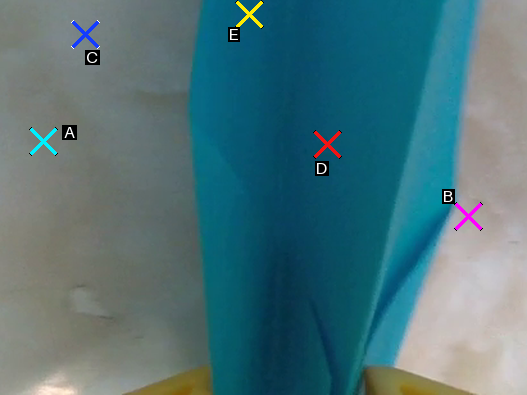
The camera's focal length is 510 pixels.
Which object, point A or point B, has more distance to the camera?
point B
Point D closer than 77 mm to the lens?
no
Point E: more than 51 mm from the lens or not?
yes
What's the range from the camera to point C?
98 mm
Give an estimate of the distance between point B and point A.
124 mm
